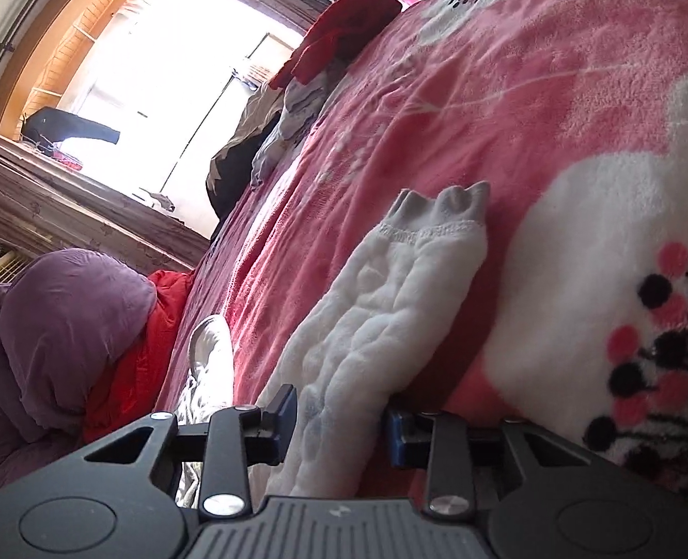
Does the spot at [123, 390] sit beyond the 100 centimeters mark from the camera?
no
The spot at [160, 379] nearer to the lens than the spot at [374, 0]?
no
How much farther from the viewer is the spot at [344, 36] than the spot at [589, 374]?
56.6 centimeters
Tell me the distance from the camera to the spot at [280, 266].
35.2 centimeters
